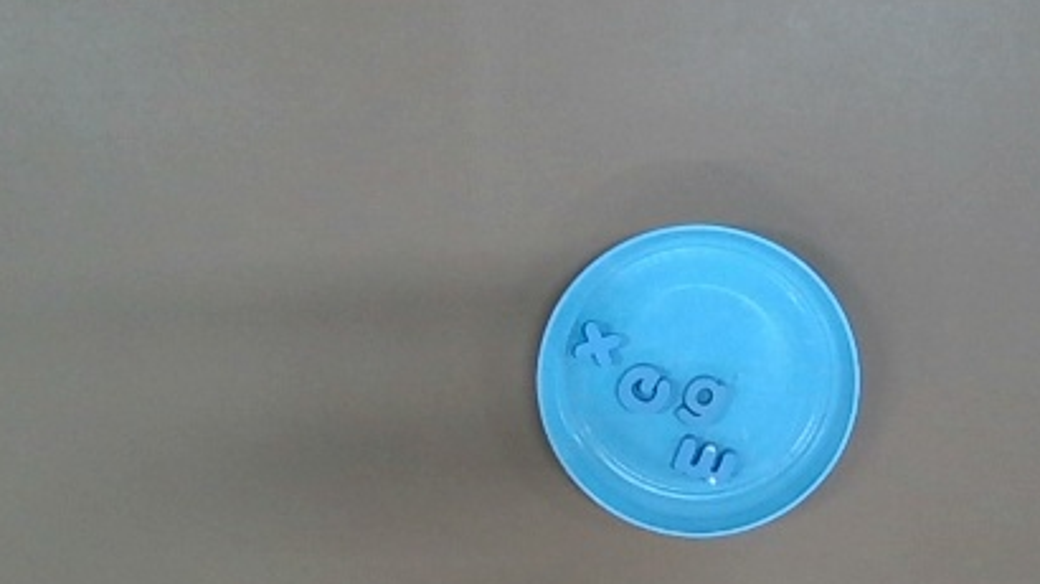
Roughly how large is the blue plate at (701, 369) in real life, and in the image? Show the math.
Actual size: about 19.7 cm
Edges: (539, 382), (858, 382)
Apparent size = 858 - 539 = 319 px
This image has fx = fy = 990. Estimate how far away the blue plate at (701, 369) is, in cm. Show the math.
Distance = focal length * actual size / apparent size = 990 * 19.7 / 319 = 61.1 cm
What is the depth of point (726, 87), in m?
0.59
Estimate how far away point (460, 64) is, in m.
0.59
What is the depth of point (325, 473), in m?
0.65
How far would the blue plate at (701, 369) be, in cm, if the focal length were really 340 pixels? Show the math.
Distance = focal length * actual size / apparent size = 340 * 19.7 / 319 = 21.0 cm
